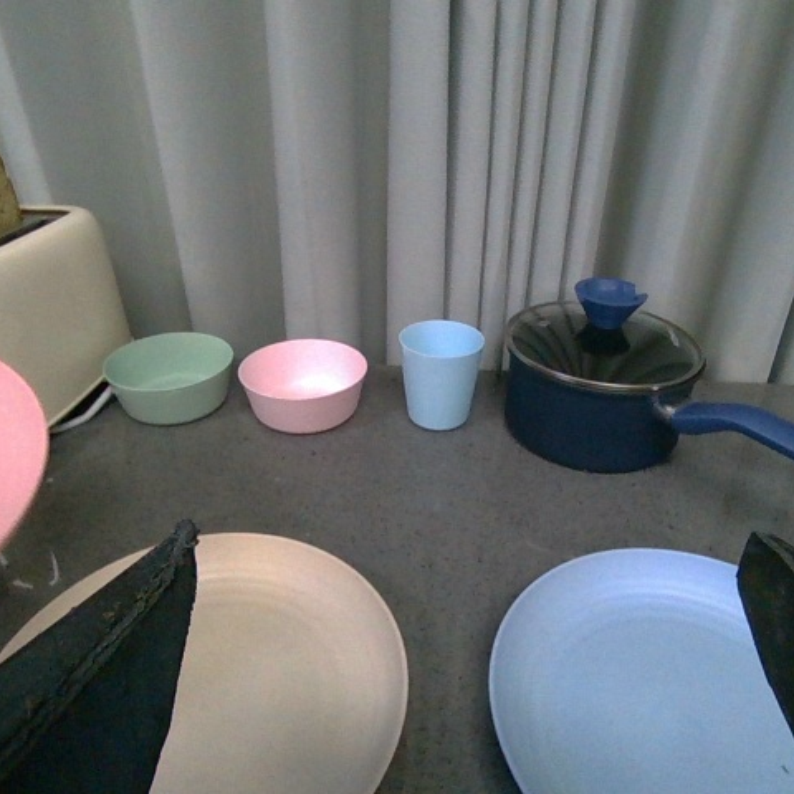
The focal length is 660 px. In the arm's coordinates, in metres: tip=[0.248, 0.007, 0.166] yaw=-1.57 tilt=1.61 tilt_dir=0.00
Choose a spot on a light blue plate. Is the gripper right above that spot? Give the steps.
Light blue plate: at (647, 679)
Where the gripper would land: below the picture
Gap right in the picture ≈ 0.124 m
Gap up in the picture ≈ 0.180 m
Picture right, in the arm's axes = (cos(yaw), sin(yaw)) = (cos(-1.57), sin(-1.57)) = (0.001, -1.000)
Picture up, in the arm's axes = (-sin(yaw), cos(yaw)) = (1.000, 0.001)
Move = gap right × picture right + gap up × picture up = 0.124 × (0.001, -1.000) + 0.180 × (1.000, 0.001) = (0.180, -0.124) m
New position = tip + move = (0.248, 0.007) + (0.180, -0.124) = (0.428, -0.117) m
Distance to move = √(0.180² + (-0.124)²) = 0.219 m
Lined up (within 0.02 m)? 0.219 ≥ 0.02, so no
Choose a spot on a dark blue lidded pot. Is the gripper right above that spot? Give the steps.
Dark blue lidded pot: at (607, 387)
Where the gripper would land: below the picture
Gap right in the picture ≈ 0.139 m
Gap up in the picture ≈ 0.370 m
Picture right, in the arm's axes = (cos(yaw), sin(yaw)) = (cos(-1.57), sin(-1.57)) = (0.001, -1.000)
Picture up, in the arm's axes = (-sin(yaw), cos(yaw)) = (1.000, 0.001)
Move = gap right × picture right + gap up × picture up = 0.139 × (0.001, -1.000) + 0.370 × (1.000, 0.001) = (0.370, -0.139) m
New position = tip + move = (0.248, 0.007) + (0.370, -0.139) = (0.618, -0.132) m
Distance to move = √(0.370² + (-0.139)²) = 0.395 m
Lined up (within 0.02 m)? 0.395 ≥ 0.02, so no
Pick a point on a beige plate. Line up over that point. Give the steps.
Beige plate: at (293, 662)
Where the gripper would land: below the picture
Gap right in the picture ≈ -0.077 m
Gap up in the picture ≈ 0.183 m
Picture right, in the arm's axes = (cos(yaw), sin(yaw)) = (cos(-1.57), sin(-1.57)) = (0.001, -1.000)
Picture up, in the arm's axes = (-sin(yaw), cos(yaw)) = (1.000, 0.001)
Move = gap right × picture right + gap up × picture up = -0.077 × (0.001, -1.000) + 0.183 × (1.000, 0.001) = (0.183, 0.077) m
New position = tip + move = (0.248, 0.007) + (0.183, 0.077) = (0.431, 0.084) m
Distance to move = √(0.183² + 0.077²) = 0.199 m
Lined up before the move (within 0.02 m)? 0.199 ≥ 0.02, so no
